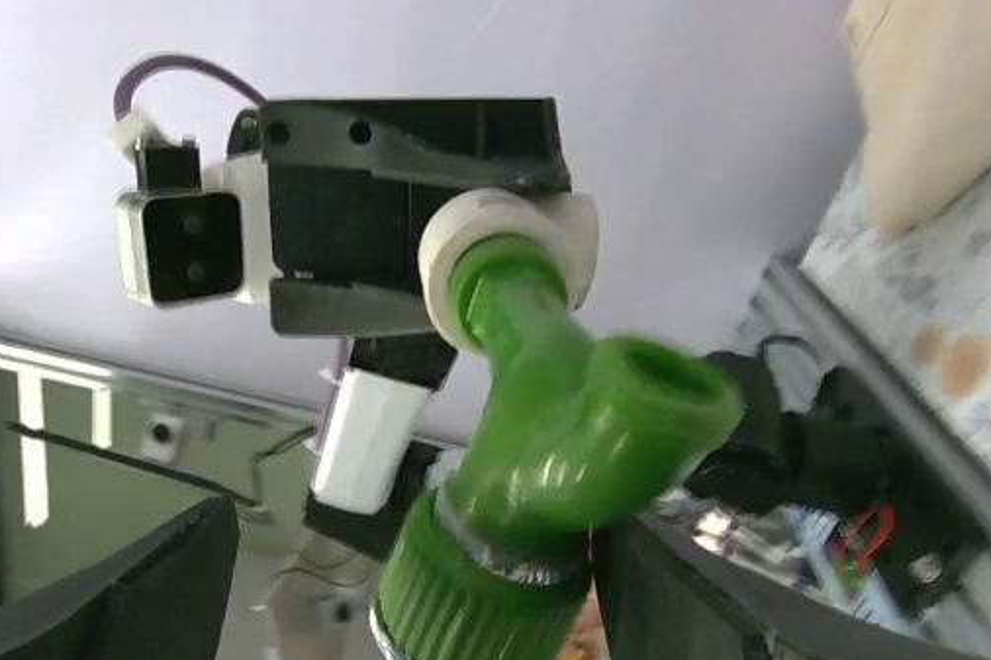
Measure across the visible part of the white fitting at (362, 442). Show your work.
Real span: about 5.3 cm
Opposite edges: (327, 431), (402, 454)
Span in the image = sqrt((402 - 327)^2 + (454 - 431)^2) = 78 px
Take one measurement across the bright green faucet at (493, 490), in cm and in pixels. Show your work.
Real span: about 6.7 cm
Opposite edges: (383, 648), (600, 339)
Span in the image = sqrt((600 - 383)^2 + (648 - 339)^2) = 378 px
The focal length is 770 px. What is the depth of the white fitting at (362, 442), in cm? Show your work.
Depth = focal length * real span / span in the image = 770 * 5.3 / 78 = 52.3 cm
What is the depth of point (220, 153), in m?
0.730
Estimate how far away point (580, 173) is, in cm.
71.0
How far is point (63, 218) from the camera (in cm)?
77.9
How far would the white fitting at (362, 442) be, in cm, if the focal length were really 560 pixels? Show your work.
Depth = focal length * real span / span in the image = 560 * 5.3 / 78 = 38.1 cm
